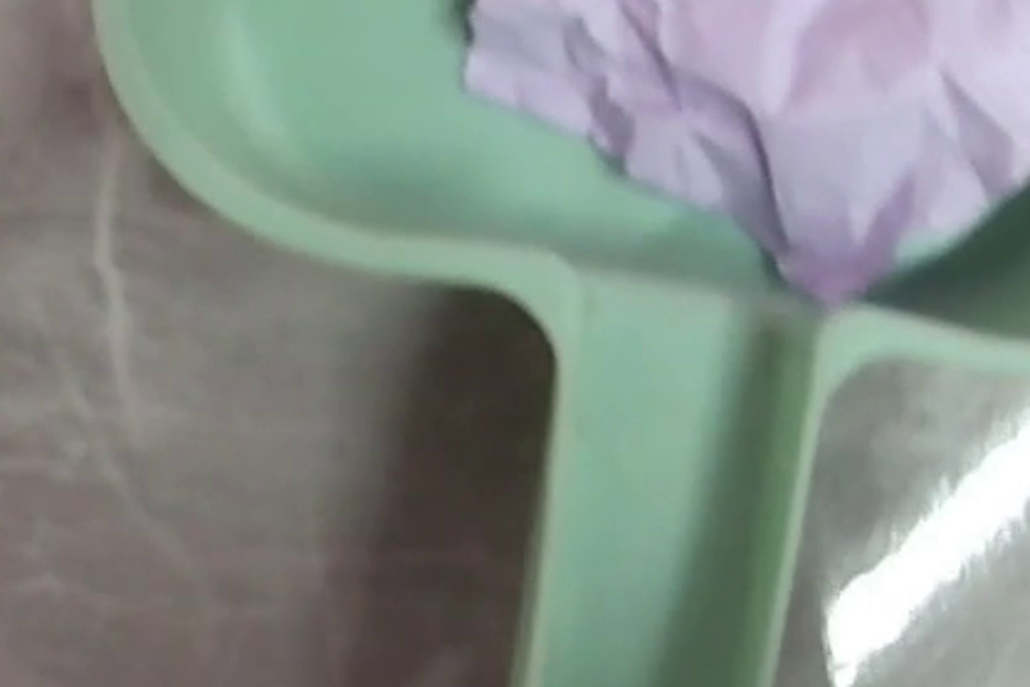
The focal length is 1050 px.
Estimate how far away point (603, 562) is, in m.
0.107
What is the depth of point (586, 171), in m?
0.127
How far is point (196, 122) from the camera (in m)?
0.100
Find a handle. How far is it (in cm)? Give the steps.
Pixel: (690, 396)
Opposite edges: (518, 654), (771, 680)
Apparent size = √((771 − 518)² + (680 − 654)²) = 254 px
True size ≈ 2.6 cm
Depth = focal length × true size / apparent size = 1050 × 2.6 / 254 = 10.7 cm
